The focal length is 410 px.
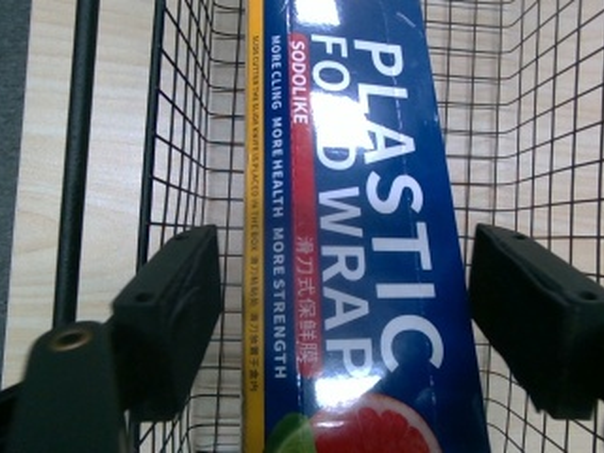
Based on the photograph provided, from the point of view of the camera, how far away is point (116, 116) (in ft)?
0.616

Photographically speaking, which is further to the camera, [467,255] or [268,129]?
[467,255]

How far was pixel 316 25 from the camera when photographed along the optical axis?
10.9cm

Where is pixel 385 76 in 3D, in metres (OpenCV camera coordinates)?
(0.022, -0.039, 0.107)

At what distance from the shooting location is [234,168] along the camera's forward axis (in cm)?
19.0

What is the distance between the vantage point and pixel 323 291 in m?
0.086

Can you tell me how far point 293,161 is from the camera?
9.5 centimetres

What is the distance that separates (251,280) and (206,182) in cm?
11.2

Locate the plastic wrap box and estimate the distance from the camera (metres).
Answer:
(359, 234), 0.091 metres

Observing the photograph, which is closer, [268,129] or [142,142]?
[268,129]

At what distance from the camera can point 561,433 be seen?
19.6 cm

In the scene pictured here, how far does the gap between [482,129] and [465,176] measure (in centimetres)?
2.5

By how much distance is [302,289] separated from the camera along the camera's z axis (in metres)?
0.085

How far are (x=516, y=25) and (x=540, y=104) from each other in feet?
0.135

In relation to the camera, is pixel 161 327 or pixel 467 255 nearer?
pixel 161 327

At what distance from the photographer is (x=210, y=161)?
0.189m

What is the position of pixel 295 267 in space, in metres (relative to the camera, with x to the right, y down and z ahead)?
(-0.001, 0.009, 0.087)

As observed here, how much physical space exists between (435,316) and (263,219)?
0.043 metres
